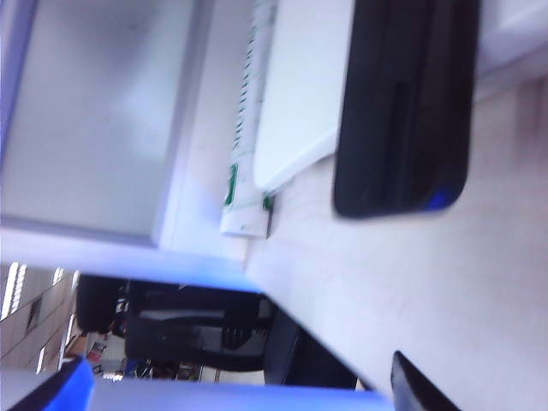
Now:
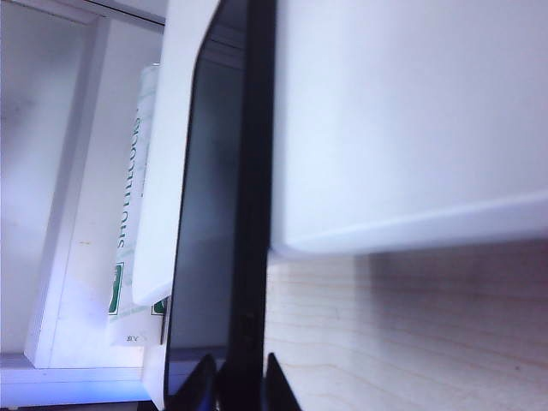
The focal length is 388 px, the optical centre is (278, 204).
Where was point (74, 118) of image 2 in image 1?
[193, 30]
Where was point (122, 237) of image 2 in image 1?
[238, 140]
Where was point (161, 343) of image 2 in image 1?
[267, 235]
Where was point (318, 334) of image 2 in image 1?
hidden
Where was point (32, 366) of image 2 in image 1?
[157, 248]
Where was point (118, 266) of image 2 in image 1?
[233, 166]
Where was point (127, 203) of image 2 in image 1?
[242, 109]
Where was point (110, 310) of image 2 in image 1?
[227, 202]
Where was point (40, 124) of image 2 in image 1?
[164, 35]
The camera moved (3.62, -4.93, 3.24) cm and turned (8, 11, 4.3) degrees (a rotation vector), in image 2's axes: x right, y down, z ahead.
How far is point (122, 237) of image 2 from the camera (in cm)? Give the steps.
In image 1: (238, 140)
Lens distortion: small
Corrected for the turn = (238, 140) rotated by (-8, -11, -4.3) degrees = (158, 200)
Disparity in y = 200 - 237 = -37 px
Pixels from centre = 200 - 204 = -4 px
Depth = (focal length * move down - pixels from centre * move ahead) / disparity = (388 * (-4.93) - (-4) * 3.24) / (-37) = (-1912.84 - (-12.96)) / (-37) = -1899.88 / (-37) = 51.3 cm
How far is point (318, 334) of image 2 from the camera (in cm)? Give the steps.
In image 1: hidden, so can't triangulate
Estimated depth ~ 18.7 cm
